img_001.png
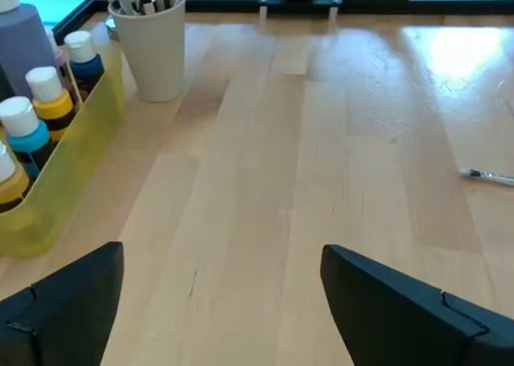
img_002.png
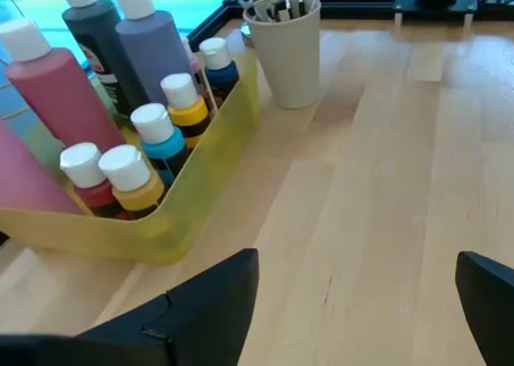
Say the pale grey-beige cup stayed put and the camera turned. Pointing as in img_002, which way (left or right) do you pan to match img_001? right
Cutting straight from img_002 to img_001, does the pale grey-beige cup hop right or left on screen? left
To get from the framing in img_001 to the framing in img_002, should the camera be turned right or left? left
